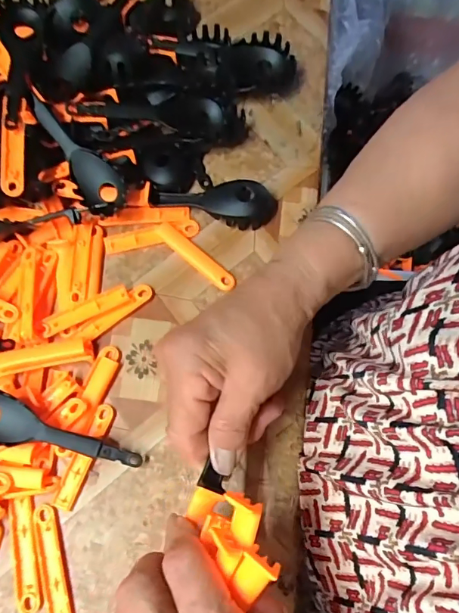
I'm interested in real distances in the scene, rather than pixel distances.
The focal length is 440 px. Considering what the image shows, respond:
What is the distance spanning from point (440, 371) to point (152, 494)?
202mm

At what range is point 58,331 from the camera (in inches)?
13.09

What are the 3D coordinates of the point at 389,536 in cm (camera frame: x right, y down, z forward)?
(8.0, 11.5, 20.9)

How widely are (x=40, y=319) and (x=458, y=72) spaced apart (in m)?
0.334

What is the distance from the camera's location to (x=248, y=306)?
24.2 cm

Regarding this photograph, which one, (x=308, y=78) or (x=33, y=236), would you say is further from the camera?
(x=308, y=78)

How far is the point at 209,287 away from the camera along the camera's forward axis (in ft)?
1.162

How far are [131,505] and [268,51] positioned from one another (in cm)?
38.8

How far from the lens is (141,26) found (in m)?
0.427

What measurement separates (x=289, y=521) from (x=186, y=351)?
14.4 centimetres

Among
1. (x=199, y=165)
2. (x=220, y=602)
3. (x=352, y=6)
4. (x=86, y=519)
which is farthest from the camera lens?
(x=352, y=6)

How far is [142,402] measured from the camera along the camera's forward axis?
1.041 feet

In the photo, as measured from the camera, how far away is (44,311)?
33.4cm

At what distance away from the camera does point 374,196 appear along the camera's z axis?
0.932 ft

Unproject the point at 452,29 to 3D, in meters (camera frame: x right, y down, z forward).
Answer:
(0.486, -0.591, 1.069)

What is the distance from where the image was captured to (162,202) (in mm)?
371

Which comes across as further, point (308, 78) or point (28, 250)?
point (308, 78)

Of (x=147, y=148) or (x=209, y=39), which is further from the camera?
(x=209, y=39)

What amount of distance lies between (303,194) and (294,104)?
9.2 cm

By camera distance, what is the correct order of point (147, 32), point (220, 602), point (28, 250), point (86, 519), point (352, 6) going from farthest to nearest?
point (352, 6), point (147, 32), point (28, 250), point (86, 519), point (220, 602)

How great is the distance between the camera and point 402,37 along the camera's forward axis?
3.613 ft

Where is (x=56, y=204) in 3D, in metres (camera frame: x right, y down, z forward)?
(-0.140, -0.079, 0.373)

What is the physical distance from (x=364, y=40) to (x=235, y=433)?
31.48 inches
